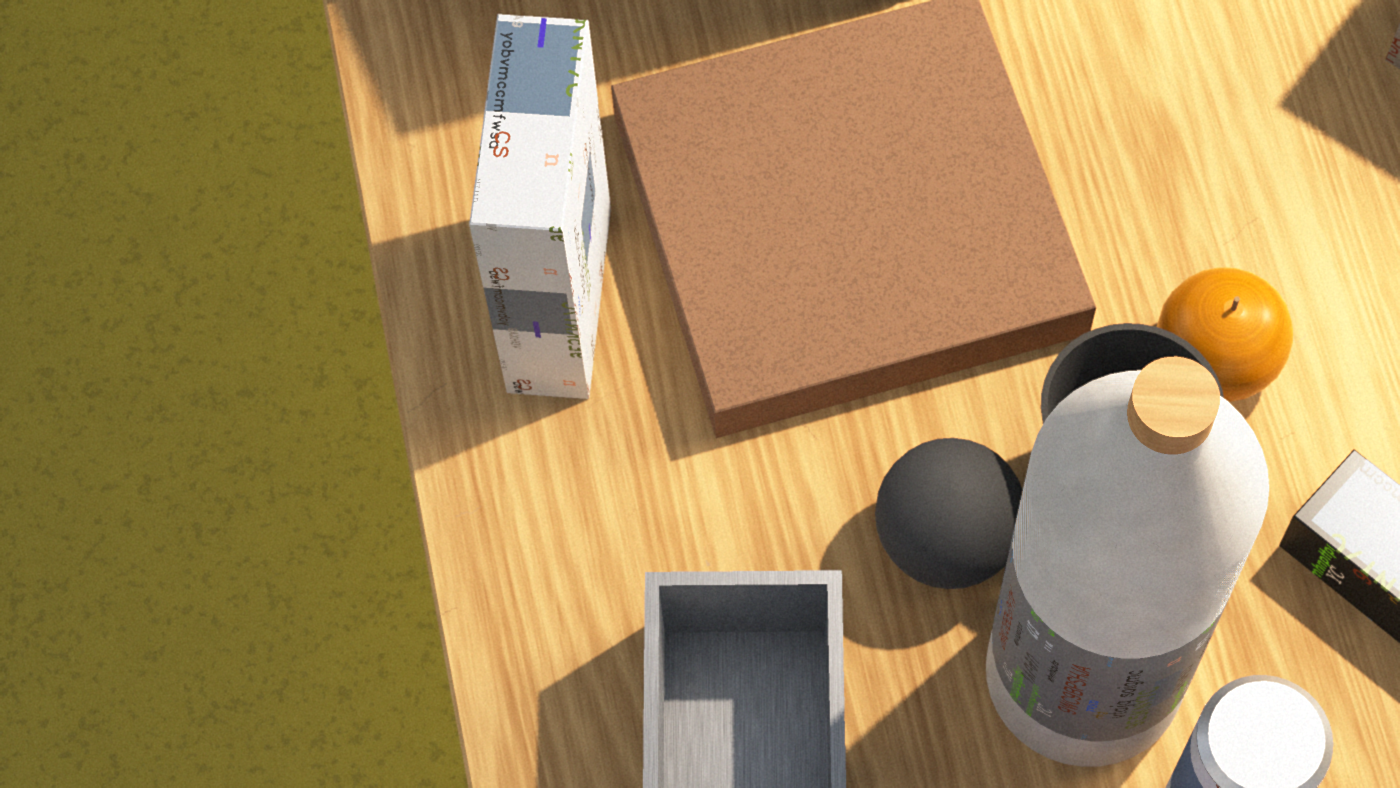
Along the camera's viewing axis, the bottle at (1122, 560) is 1.02 meters out.
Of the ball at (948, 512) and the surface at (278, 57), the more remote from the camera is the surface at (278, 57).
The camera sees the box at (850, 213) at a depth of 1.31 meters.
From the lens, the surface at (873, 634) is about 1.26 meters away.
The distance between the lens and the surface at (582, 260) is 1.24 meters.
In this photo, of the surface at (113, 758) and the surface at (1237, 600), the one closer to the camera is the surface at (1237, 600).
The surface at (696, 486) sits 1.29 meters from the camera.
